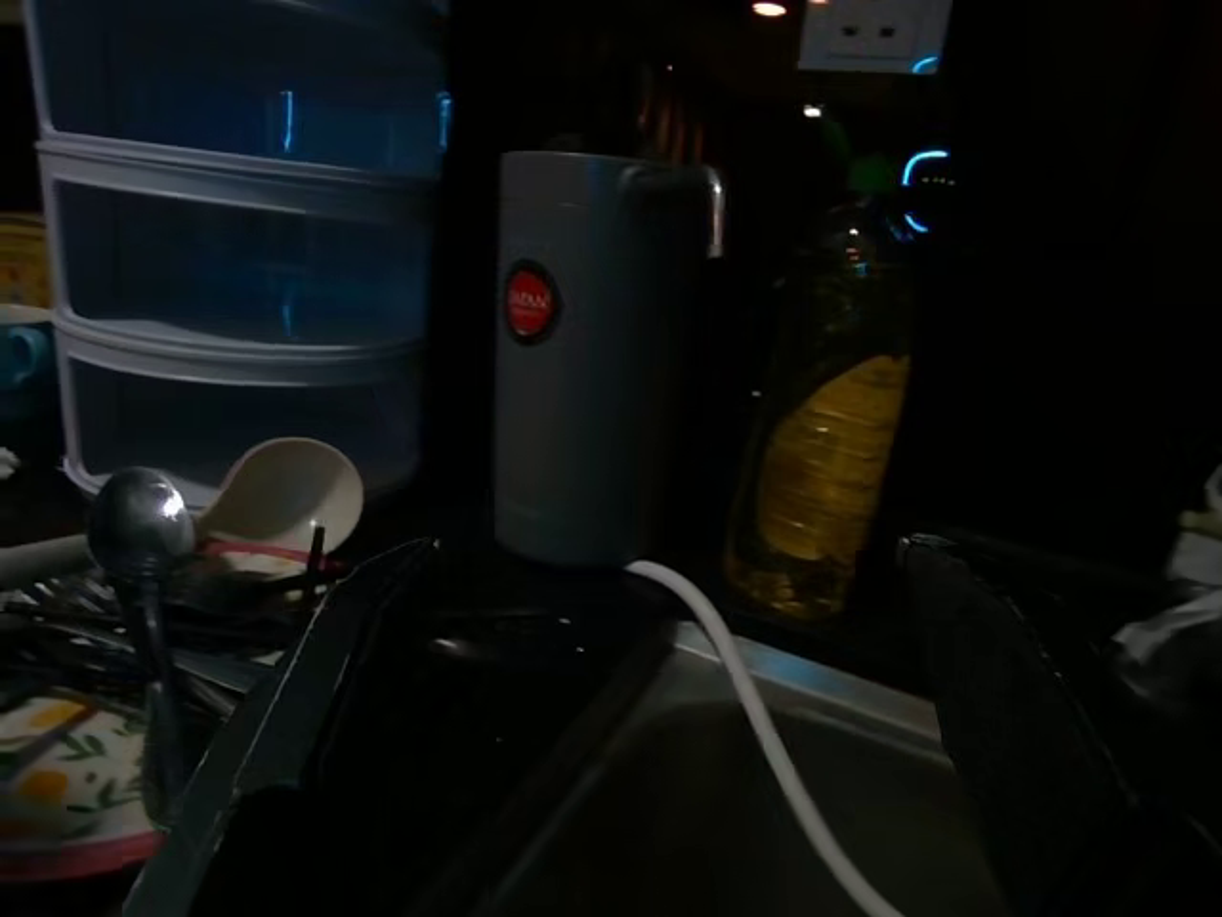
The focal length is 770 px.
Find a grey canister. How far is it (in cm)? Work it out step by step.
Pixel: (608, 239)
Edges: (601, 563), (613, 157)
Size in pixels = sqrt((613 - 601)**2 + (563 - 157)**2) = 406 px
Physical size ~ 23.6 cm
Distance = focal length * physical size / size in pixels = 770 * 23.6 / 406 = 44.8 cm
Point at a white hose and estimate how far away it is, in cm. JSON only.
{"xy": [808, 826], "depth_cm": 39.6}
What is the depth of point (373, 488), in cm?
51.4
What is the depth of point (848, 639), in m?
0.45
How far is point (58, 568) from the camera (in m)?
0.32
